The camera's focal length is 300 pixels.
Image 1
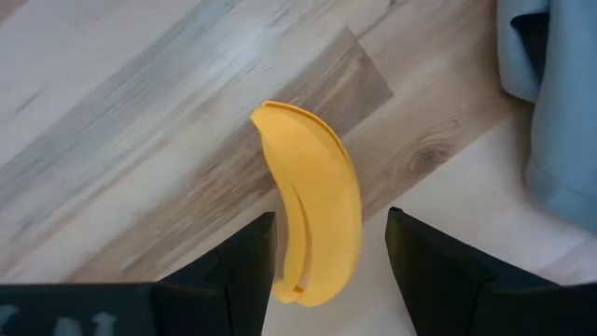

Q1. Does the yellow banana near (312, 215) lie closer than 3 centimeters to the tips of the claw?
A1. yep

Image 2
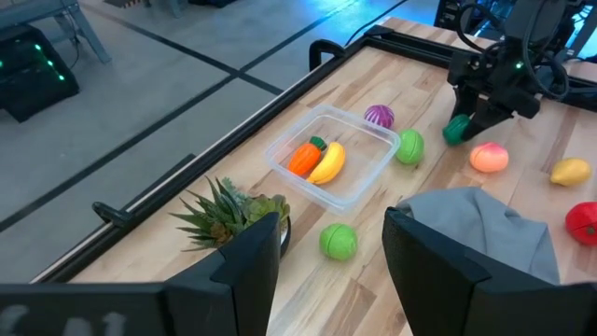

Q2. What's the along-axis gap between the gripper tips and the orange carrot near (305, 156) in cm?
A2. 39

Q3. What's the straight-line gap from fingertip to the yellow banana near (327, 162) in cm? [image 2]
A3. 40

